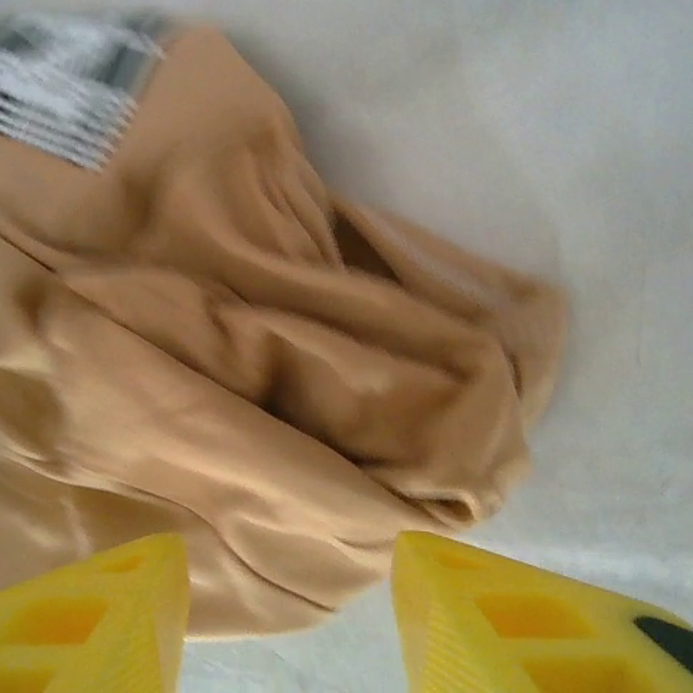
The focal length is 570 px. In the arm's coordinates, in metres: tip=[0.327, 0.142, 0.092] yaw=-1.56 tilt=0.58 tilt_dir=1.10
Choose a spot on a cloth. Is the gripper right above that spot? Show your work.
Cloth: pixel (175, 338)
Spot straight below the gripper: (371, 479)
Gap right in the picture ~ -0.045 m
Gap up in the picture ~ 0.029 m
Picture right, in the arm's axes = (cos(yaw), sin(yaw)) = (cos(-1.56), sin(-1.56)) = (0.011, -1.000)
Picture up, in the arm's axes = (-sin(yaw), cos(yaw)) = (1.000, 0.011)
Move = gap right * picture right + gap up * picture up = -0.045 * (0.011, -1.000) + 0.029 * (1.000, 0.011) = (0.029, 0.045) m
New position = tip + move = (0.327, 0.142) + (0.029, 0.045) = (0.356, 0.187) m
Distance to move = sqrt(0.029**2 + 0.045**2) = 0.054 m
Lined up (within 0.02 m)? 0.054 >= 0.02, so no
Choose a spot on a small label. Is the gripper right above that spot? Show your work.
Small label: pixel (59, 111)
Spot straight below the gripper: (371, 479)
Gap right in the picture ~ -0.102 m
Gap up in the picture ~ 0.089 m
Picture right, in the arm's axes = (cos(yaw), sin(yaw)) = (cos(-1.56), sin(-1.56)) = (0.011, -1.000)
Picture up, in the arm's axes = (-sin(yaw), cos(yaw)) = (1.000, 0.011)
Move = gap right * picture right + gap up * picture up = -0.102 * (0.011, -1.000) + 0.089 * (1.000, 0.011) = (0.088, 0.103) m
New position = tip + move = (0.327, 0.142) + (0.088, 0.103) = (0.415, 0.245) m
Distance to move = sqrt(0.088**2 + 0.103**2) = 0.135 m
Lined up (within 0.02 m)? 0.135 >= 0.02, so no
